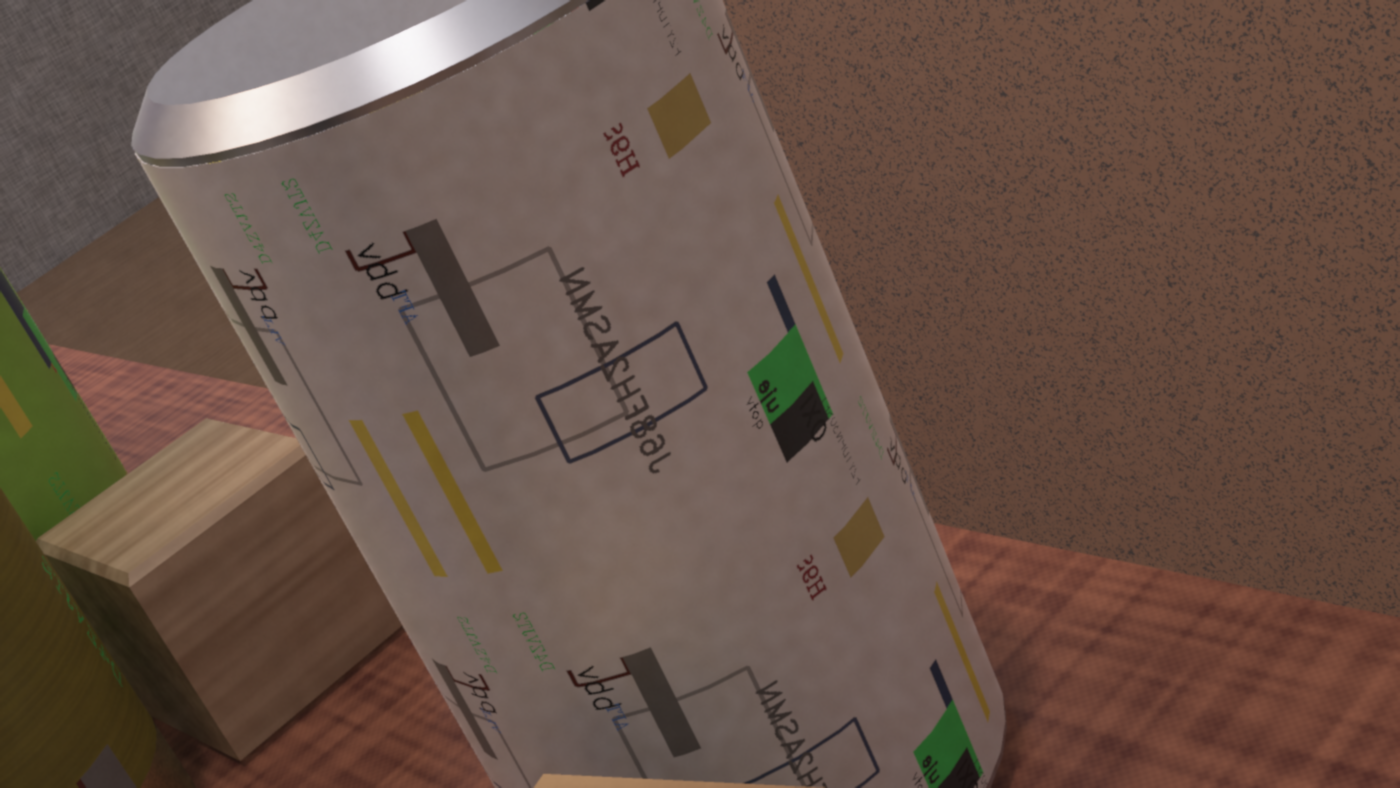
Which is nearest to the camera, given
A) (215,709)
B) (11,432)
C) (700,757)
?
(700,757)

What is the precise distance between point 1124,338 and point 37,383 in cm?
45.8

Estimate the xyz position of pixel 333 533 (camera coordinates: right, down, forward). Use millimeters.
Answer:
(-63, 24, 331)

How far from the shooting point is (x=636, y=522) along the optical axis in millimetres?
204

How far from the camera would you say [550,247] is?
0.191 meters

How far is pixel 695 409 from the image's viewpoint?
202 mm

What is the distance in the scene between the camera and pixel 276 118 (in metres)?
0.186

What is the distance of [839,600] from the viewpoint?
8.58 inches

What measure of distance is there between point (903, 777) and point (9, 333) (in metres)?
0.199

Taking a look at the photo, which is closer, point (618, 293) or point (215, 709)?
point (618, 293)

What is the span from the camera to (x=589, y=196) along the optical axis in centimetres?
19.1

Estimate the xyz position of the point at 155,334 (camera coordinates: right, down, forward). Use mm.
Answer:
(-888, -97, 3122)

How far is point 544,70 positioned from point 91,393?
37.5cm

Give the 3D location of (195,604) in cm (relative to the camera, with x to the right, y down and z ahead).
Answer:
(-8.3, 3.5, 31.5)

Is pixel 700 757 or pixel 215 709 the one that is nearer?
pixel 700 757

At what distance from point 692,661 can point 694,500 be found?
19mm

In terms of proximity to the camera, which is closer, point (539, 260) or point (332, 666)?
point (539, 260)

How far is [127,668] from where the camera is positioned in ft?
1.117

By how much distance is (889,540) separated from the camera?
22.5 centimetres

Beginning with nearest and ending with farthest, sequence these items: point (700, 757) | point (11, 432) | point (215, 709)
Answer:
point (700, 757)
point (215, 709)
point (11, 432)

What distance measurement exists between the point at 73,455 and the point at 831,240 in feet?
1.592

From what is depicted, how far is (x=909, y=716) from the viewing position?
0.747ft

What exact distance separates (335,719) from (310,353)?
0.140 meters
